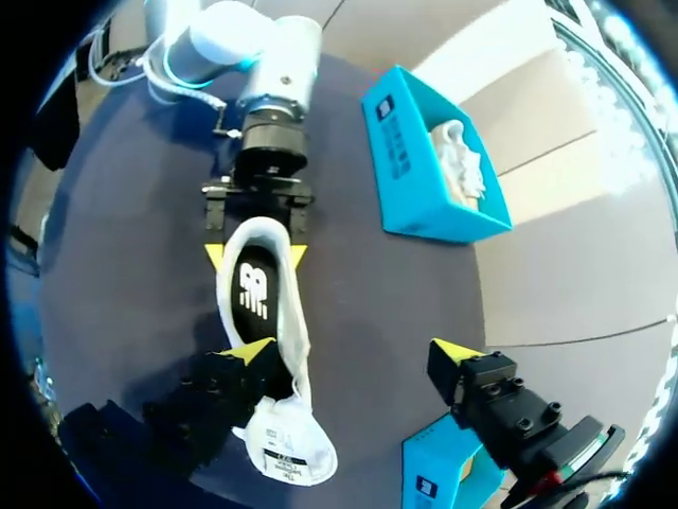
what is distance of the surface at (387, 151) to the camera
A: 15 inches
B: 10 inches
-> A
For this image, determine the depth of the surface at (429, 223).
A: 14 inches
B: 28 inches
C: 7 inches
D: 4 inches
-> A
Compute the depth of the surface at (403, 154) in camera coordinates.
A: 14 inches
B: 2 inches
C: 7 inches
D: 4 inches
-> A
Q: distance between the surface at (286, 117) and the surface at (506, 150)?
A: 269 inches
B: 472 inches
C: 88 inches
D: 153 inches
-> C
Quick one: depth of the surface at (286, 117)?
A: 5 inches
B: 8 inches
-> B
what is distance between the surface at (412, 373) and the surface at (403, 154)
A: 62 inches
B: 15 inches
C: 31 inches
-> B
